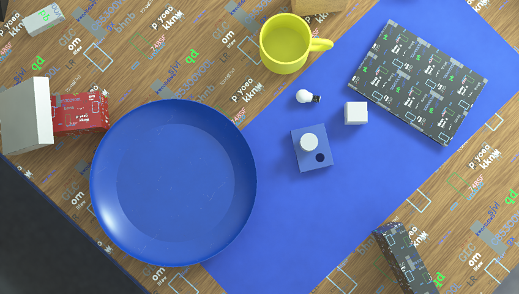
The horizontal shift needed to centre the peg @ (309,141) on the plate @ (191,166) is 223 millimetres.
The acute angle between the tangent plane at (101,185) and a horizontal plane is 34 degrees.
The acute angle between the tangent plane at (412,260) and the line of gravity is 90 degrees.
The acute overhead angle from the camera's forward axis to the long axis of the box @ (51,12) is 60 degrees.
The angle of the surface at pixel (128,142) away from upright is 62 degrees.
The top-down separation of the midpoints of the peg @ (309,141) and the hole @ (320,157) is 30 millimetres.
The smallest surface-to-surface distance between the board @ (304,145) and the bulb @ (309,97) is 33 millimetres.
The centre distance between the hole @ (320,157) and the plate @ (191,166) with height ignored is 237 millimetres.
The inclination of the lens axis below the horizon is 85 degrees.
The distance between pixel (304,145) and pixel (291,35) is 190 millimetres.
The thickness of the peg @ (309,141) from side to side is 28 millimetres.
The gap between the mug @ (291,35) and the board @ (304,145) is 94 millimetres.
